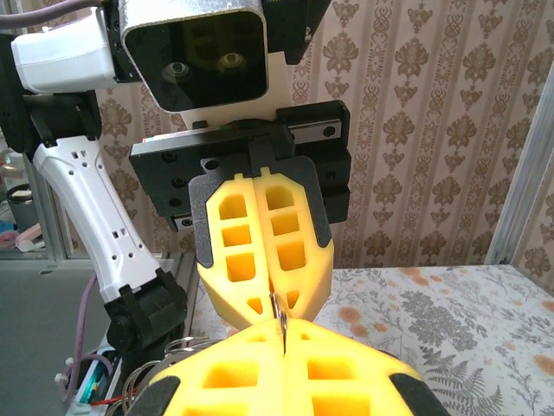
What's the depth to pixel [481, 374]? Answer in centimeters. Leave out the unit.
48.7

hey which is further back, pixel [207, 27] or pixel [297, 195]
pixel [297, 195]

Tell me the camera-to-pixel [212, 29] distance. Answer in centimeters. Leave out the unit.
9.9

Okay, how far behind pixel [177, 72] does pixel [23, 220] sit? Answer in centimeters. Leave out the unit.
62.9

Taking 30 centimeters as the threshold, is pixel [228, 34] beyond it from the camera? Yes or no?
No

